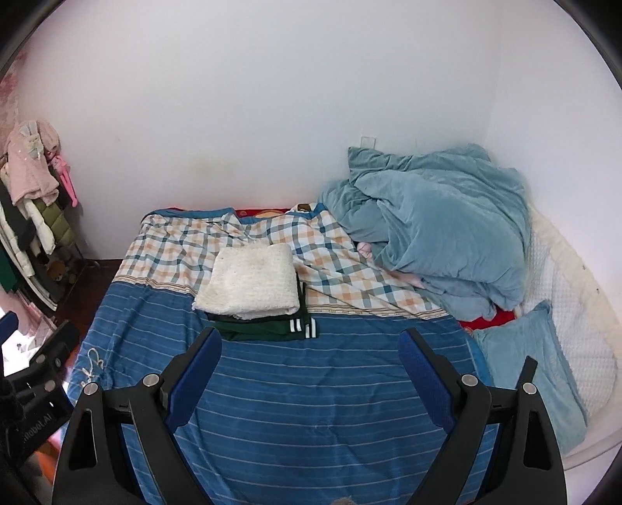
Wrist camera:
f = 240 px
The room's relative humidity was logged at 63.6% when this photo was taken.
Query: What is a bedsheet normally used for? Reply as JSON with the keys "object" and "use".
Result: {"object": "bedsheet", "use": "covering a mattress"}
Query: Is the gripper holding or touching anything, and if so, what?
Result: The grippers do not appear to be holding anything, as their jaws are open and empty.
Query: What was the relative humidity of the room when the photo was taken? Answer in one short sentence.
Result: The room's relative humidity was 63.6%.
Query: Pixel column 384, row 204 closer than the crumpled teal blanket at column 439, row 218? True or false?
Result: False
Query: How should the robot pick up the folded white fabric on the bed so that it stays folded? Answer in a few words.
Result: Support it from underneath, keeping it level.
Query: In this picture, how far from the camera is pixel column 426, row 110? Use centimeters.
Result: Around 108.9 centimeters.
